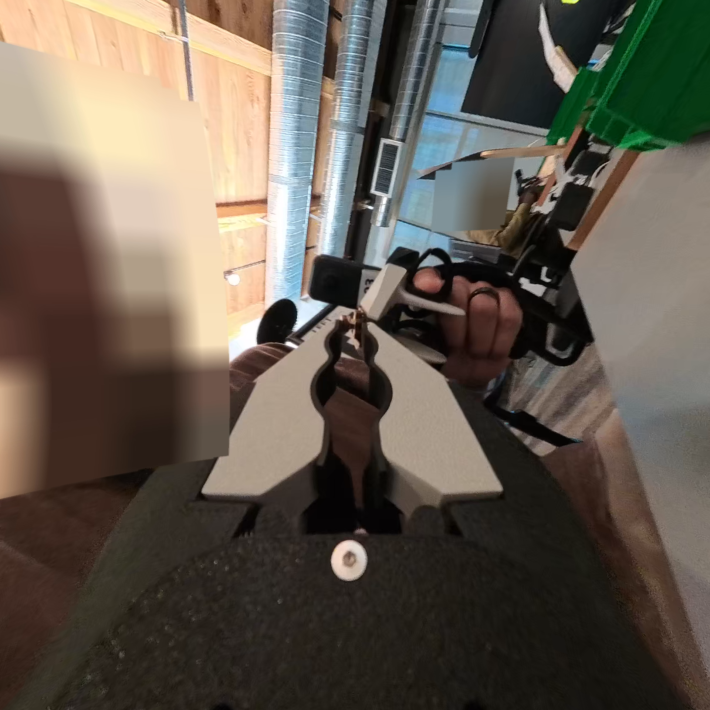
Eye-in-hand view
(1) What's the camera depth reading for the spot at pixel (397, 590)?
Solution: The camera is 46 mm from the spot at pixel (397, 590).
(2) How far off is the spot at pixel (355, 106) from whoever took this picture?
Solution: Estimated at 2983 mm.
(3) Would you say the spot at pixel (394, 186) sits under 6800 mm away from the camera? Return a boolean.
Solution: true
